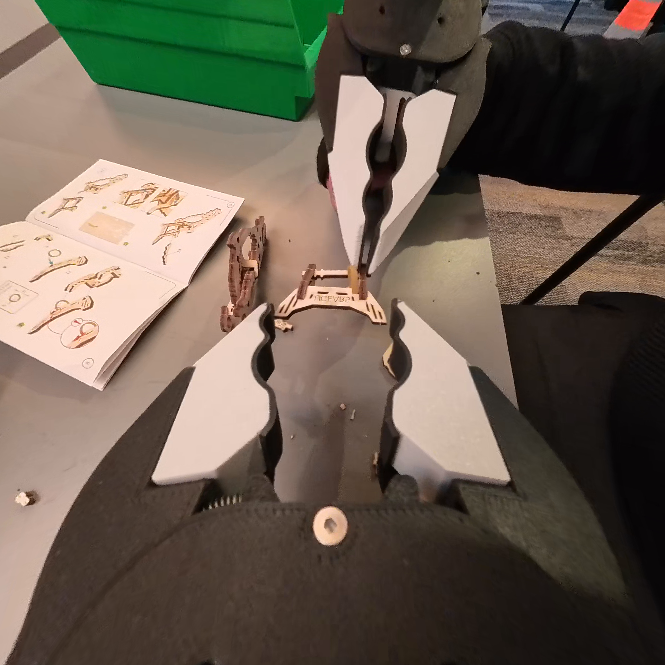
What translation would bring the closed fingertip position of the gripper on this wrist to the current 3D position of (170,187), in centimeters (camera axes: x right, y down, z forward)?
(-14.4, -11.3, 9.6)

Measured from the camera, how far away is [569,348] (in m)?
0.20

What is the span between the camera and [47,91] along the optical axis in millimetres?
333

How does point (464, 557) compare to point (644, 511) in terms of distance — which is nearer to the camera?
point (464, 557)

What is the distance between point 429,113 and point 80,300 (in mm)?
246

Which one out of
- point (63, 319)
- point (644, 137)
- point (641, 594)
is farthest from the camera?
point (644, 137)

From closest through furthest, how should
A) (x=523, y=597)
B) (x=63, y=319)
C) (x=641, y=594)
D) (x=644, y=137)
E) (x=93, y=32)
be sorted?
(x=523, y=597)
(x=641, y=594)
(x=63, y=319)
(x=644, y=137)
(x=93, y=32)

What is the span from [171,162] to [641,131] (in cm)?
40.7

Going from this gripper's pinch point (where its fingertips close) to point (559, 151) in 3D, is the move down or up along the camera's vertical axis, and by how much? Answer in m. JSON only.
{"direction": "up", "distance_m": 0.140}

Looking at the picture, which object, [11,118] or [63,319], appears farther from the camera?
[11,118]

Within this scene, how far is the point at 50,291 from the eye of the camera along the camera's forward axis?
0.628 feet

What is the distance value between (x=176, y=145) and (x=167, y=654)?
1.220ft

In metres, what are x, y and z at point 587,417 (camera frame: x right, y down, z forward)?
(0.157, 0.052, 0.172)

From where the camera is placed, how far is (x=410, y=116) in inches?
5.87

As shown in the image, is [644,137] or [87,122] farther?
[87,122]

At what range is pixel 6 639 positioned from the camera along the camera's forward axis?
12.2cm

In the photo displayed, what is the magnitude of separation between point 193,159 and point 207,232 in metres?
0.11

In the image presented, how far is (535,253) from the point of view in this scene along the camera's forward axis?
3.785 ft

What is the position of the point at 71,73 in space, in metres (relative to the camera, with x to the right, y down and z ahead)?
(-0.329, -0.326, 0.352)

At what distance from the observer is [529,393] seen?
0.18 m

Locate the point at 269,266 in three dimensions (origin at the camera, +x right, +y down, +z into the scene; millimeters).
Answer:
(-50, -51, 219)

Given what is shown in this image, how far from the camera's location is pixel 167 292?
0.20 metres

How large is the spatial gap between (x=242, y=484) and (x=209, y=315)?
0.506 ft

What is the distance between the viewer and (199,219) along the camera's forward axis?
23.0 centimetres

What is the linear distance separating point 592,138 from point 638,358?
18.4cm

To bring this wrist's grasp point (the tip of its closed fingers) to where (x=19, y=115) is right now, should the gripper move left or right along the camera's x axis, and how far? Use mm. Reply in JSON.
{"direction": "left", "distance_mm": 346}

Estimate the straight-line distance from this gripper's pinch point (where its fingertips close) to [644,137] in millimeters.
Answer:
295
